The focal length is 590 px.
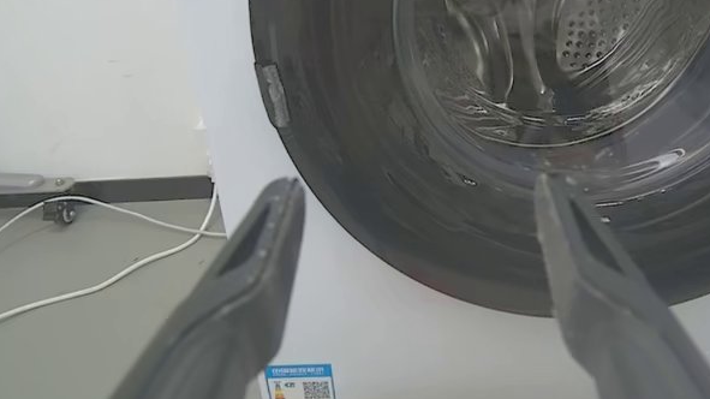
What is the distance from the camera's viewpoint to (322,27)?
16.08 inches

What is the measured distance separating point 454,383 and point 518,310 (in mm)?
154

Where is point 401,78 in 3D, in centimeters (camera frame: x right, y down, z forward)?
(3.6, -9.3, 44.5)

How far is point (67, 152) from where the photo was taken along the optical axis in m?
1.209

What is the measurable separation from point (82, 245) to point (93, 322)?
0.242m

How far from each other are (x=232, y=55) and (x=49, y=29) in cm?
78.6

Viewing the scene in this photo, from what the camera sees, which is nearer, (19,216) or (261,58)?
(261,58)

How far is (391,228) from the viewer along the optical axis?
48.0 centimetres

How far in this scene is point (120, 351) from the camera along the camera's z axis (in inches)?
35.16

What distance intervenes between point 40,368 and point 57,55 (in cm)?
54.2

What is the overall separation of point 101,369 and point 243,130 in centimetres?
54.3

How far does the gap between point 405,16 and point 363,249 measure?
0.209 meters

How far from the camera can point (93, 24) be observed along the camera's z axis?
1.057 meters

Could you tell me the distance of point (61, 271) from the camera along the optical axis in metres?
1.078

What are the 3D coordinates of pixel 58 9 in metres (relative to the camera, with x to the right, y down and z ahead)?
(-0.503, -0.327, 1.043)

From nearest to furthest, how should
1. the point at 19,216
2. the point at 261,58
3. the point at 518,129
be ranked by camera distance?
the point at 261,58
the point at 518,129
the point at 19,216

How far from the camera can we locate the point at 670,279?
18.48 inches

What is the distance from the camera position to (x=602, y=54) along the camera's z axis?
1.543 feet

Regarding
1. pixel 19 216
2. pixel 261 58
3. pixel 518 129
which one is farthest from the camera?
pixel 19 216

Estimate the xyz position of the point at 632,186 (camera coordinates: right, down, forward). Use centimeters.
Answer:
(23.4, -1.0, 47.2)

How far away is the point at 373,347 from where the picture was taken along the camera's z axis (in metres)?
0.598

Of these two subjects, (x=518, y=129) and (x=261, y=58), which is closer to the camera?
(x=261, y=58)
